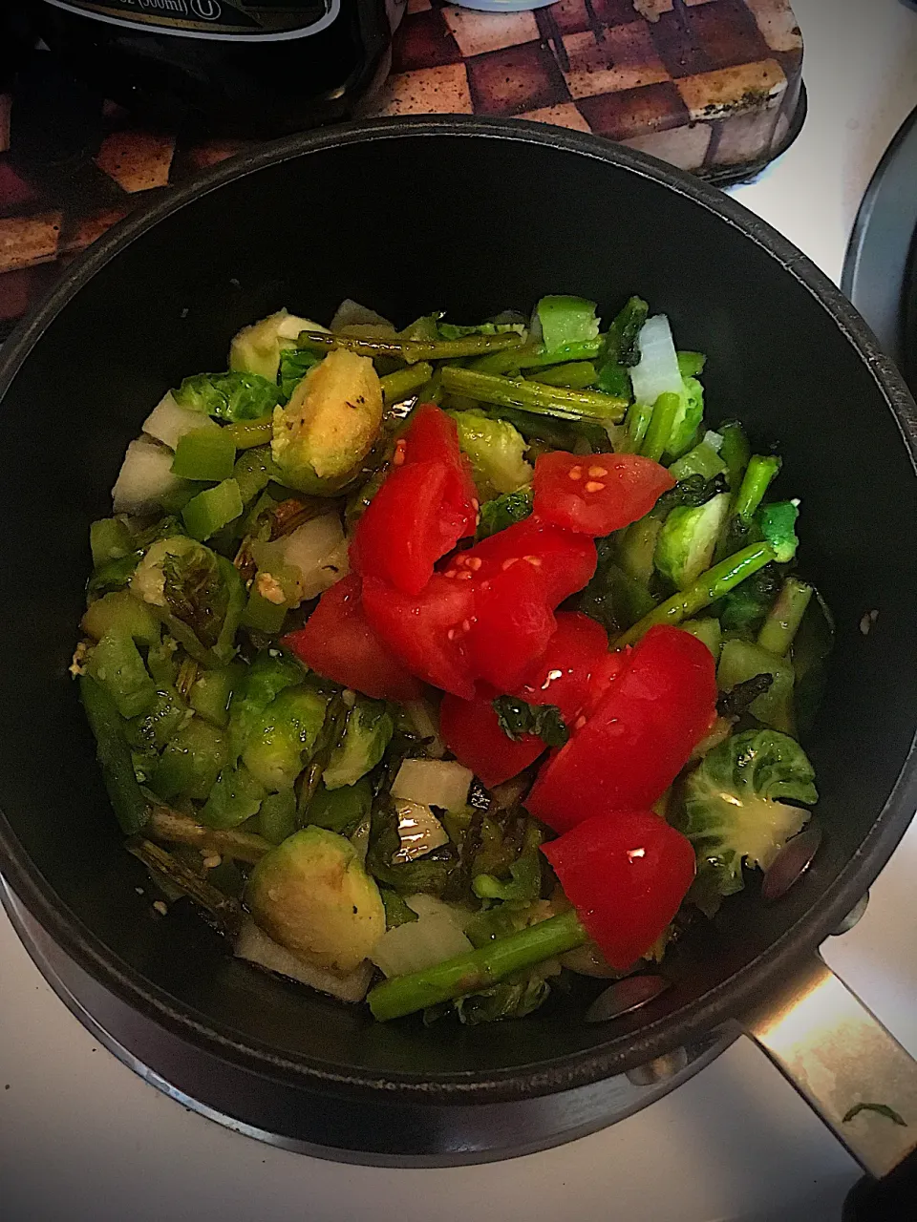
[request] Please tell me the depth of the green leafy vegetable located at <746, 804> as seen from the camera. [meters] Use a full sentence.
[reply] Looking through the camera, the green leafy vegetable located at <746, 804> is about 0.324 meters away.
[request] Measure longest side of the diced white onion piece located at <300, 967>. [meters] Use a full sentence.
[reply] In real life, the diced white onion piece located at <300, 967> is about 0.030 meters long.
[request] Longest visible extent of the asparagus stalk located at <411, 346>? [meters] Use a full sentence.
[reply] Physically, the asparagus stalk located at <411, 346> is about 0.052 meters in length.
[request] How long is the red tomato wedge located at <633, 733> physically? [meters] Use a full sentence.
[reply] End to end, the red tomato wedge located at <633, 733> spans about 0.049 meters.
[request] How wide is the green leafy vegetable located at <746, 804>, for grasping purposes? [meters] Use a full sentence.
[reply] The true width of the green leafy vegetable located at <746, 804> is 0.026 meters.
